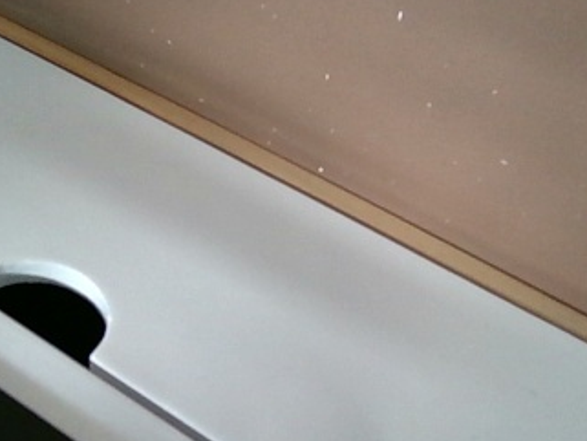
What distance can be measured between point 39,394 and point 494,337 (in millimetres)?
125

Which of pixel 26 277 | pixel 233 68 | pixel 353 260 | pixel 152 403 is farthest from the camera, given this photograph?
pixel 233 68

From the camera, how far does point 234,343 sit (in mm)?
183

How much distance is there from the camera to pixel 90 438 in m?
0.151

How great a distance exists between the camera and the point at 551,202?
214mm

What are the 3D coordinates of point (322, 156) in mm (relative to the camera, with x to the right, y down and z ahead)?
(9, -21, 244)

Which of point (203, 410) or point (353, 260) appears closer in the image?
point (203, 410)

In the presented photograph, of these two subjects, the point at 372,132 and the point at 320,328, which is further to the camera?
the point at 372,132

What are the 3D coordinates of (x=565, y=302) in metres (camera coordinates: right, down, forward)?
(0.085, 0.026, 0.226)

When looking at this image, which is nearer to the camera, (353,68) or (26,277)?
(26,277)

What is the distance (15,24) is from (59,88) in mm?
46

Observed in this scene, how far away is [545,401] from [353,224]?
7.8 cm

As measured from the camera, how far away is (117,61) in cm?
26.6

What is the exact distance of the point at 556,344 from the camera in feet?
0.680

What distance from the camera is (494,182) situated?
0.718 feet

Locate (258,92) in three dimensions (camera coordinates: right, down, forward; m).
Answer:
(-0.012, -0.043, 0.243)

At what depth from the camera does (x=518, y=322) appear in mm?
211

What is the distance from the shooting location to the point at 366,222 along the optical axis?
0.231 metres

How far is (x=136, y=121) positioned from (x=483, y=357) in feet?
0.456

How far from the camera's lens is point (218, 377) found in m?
0.173

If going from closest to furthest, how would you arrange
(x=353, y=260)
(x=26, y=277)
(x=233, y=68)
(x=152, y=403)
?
(x=152, y=403) < (x=26, y=277) < (x=353, y=260) < (x=233, y=68)

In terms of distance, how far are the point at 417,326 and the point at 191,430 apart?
0.243 ft

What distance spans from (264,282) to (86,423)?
0.067 metres
